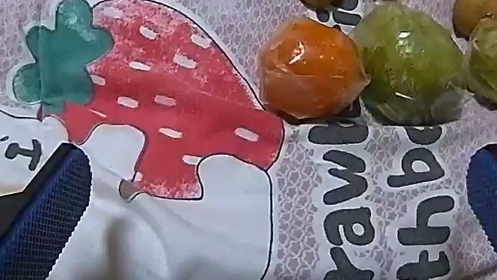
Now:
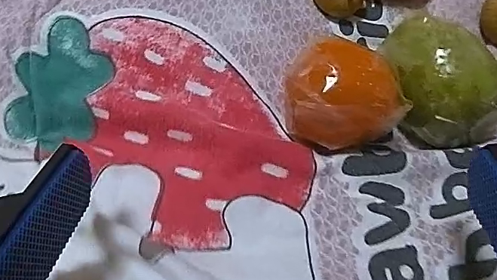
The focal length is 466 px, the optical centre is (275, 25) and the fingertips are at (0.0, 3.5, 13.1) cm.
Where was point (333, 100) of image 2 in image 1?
[298, 71]
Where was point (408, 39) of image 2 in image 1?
[375, 24]
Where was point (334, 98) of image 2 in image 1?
[299, 69]
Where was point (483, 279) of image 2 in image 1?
[434, 245]
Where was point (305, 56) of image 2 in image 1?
[277, 33]
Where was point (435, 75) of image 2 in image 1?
[395, 55]
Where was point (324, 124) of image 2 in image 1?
[291, 94]
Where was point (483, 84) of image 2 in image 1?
[442, 66]
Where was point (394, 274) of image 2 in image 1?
[346, 230]
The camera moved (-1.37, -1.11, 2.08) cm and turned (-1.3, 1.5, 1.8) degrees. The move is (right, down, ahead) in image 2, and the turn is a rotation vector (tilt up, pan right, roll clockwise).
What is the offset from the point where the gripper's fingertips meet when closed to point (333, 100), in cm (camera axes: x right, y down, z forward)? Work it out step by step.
Match in image 1: (298, 71)
Lens distortion: small
Corrected for the turn = (298, 71) rotated by (1.3, -1.5, -1.8) degrees = (287, 60)
Disparity in x = 287 − 333 = -46 px
Pixels from centre = 287 − 275 = 12 px
Depth = (focal length × move right − pixels from centre × move ahead) / disparity = (466 × (-1.37) − 12 × 2.08) / (-46) = (-638.42 − 24.96) / (-46) = -663.38 / (-46) = 14.4 cm
Right of the camera = (x − centre x) × depth / focal length = (333 − 275) × 14.4 / 466 = 1.8 cm
Down from the camera = (y − centre y) × depth / focal length = (100 − 25) × 14.4 / 466 = 2.3 cm
Offset = (right, down, depth) − fingertips = (1.8, 2.3, 14.4) − (0.0, 3.5, 13.1) = (1.8, -1.2, 1.3) cm
Between the fingers? no
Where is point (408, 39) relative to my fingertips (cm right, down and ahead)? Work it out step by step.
Match in image 1: (375, 24)
Lens distortion: small
Corrected for the turn = (375, 24) rotated by (1.3, -1.5, -1.8) degrees = (362, 11)
Disparity in x = 362 − 408 = -46 px
Pixels from centre = 362 − 275 = 87 px
Depth = (focal length × move right − pixels from centre × move ahead) / disparity = (466 × (-1.37) − 87 × 2.08) / (-46) = (-638.42 − 180.96) / (-46) = -819.38 / (-46) = 17.8 cm
Right of the camera = (x − centre x) × depth / focal length = (408 − 275) × 17.8 / 466 = 5.1 cm
Down from the camera = (y − centre y) × depth / focal length = (39 − 25) × 17.8 / 466 = 0.5 cm
Offset = (right, down, depth) − fingertips = (5.1, 0.5, 17.8) − (0.0, 3.5, 13.1) = (5.1, -3.0, 4.7) cm
Between the fingers? no
